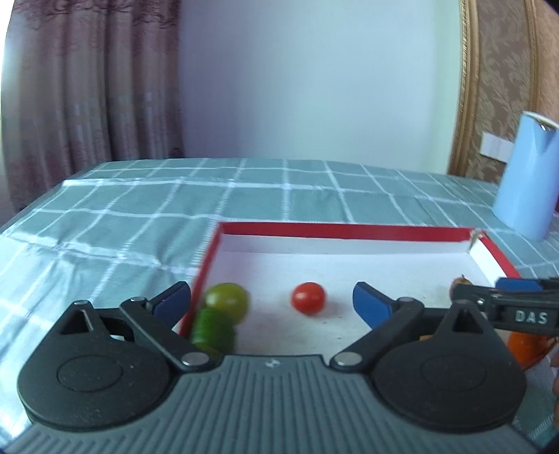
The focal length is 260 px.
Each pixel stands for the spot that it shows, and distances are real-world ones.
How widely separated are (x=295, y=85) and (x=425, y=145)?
589 mm

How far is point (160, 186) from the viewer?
0.415m

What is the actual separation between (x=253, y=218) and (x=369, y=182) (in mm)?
258

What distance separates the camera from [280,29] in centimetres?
85.8

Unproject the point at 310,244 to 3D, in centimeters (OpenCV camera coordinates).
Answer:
(3.8, 2.3, 26.3)

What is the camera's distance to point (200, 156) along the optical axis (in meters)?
1.232

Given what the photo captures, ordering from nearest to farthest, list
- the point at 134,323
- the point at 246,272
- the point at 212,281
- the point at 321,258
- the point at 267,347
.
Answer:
the point at 134,323 → the point at 267,347 → the point at 212,281 → the point at 246,272 → the point at 321,258

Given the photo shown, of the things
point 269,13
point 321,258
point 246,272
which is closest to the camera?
point 246,272

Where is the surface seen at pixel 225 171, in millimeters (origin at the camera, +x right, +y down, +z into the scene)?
(-91, -95, 487)

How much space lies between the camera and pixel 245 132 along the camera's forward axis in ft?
3.667

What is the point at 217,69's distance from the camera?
1.006 m

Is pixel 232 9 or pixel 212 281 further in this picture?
pixel 232 9

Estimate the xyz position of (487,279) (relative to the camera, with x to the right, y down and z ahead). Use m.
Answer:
(0.252, 0.068, 0.223)

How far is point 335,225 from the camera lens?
258 mm

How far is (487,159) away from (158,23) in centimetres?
150.0

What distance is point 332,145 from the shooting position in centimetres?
103.9

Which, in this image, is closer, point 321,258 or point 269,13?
point 321,258

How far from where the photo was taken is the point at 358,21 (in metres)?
0.759

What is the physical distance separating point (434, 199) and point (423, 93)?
67.7cm

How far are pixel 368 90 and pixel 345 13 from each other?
1.128ft

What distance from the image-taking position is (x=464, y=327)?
0.072 metres

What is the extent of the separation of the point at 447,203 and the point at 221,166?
0.453 meters

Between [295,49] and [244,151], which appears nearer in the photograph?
[295,49]
